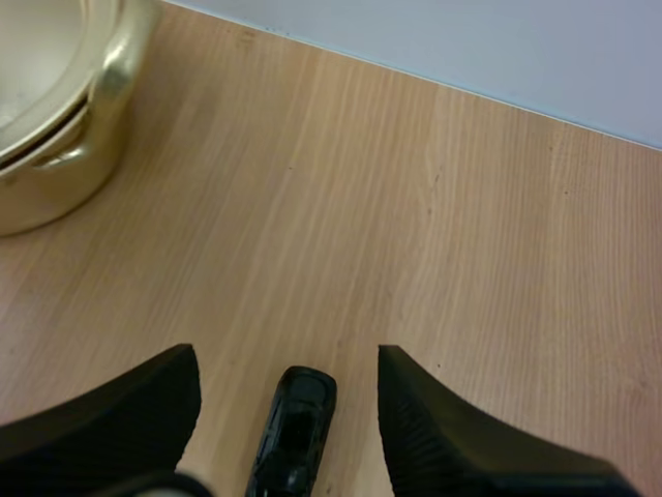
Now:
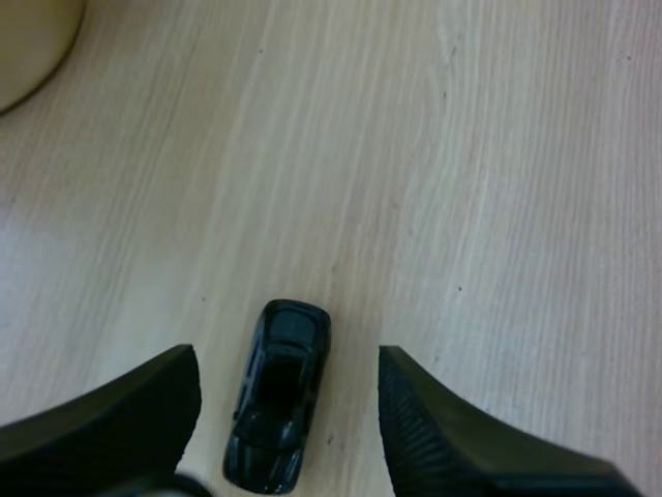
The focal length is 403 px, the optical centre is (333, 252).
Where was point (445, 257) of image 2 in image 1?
[427, 338]
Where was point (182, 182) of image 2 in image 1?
[222, 265]
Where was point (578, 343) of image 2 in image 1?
[532, 415]
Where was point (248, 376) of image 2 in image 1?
[270, 428]
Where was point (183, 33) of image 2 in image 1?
[232, 150]
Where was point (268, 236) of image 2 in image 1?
[288, 313]
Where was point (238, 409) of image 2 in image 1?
[260, 455]
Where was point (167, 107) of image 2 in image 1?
[214, 205]
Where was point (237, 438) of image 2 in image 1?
[256, 481]
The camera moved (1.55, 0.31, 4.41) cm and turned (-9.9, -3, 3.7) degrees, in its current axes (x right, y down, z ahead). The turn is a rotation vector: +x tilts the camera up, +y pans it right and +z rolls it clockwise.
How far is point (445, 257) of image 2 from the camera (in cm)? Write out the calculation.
Same point in image 1: (427, 338)
Lens distortion: small
With the camera's turn undone = (427, 338) rotated by (9.9, 3, -3.7) degrees = (451, 261)
Disparity in x = 451 - 445 = 6 px, too small to triangulate
Estimated depth ≈ 16.9 cm
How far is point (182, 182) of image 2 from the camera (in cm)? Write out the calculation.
Same point in image 1: (222, 265)
Lens distortion: small
With the camera's turn undone = (222, 265) rotated by (9.9, 3, -3.7) degrees = (242, 202)
Disparity in x = 242 - 182 = 60 px
Pixels from centre = 242 - 333 = -91 px
Depth = (focal length * move right - pixels from centre * move ahead) / disparity = (403 * 1.55 - (-91) * 4.41) / 60 = (624.65 - (-401.31)) / 60 = 1025.96 / 60 = 17.1 cm
